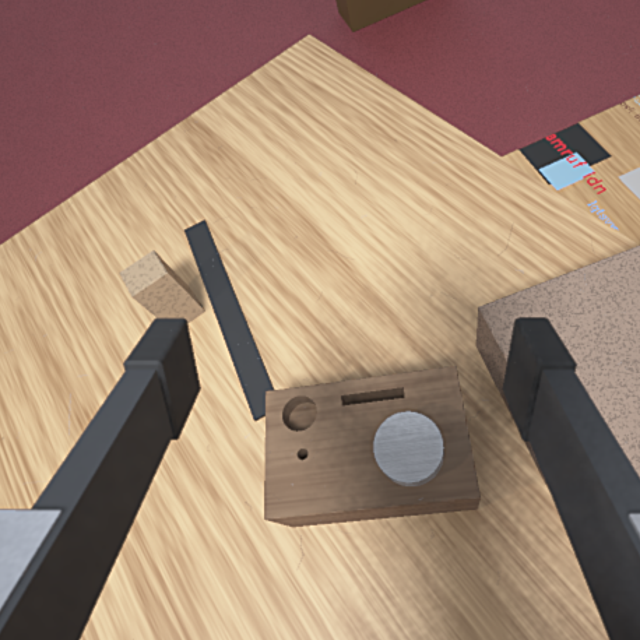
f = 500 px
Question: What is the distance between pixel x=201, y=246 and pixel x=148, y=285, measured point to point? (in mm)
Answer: 78

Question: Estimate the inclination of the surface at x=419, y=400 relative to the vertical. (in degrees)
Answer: 90

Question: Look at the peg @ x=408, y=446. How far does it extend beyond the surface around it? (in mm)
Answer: 11

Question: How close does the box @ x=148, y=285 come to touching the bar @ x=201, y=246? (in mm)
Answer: 6

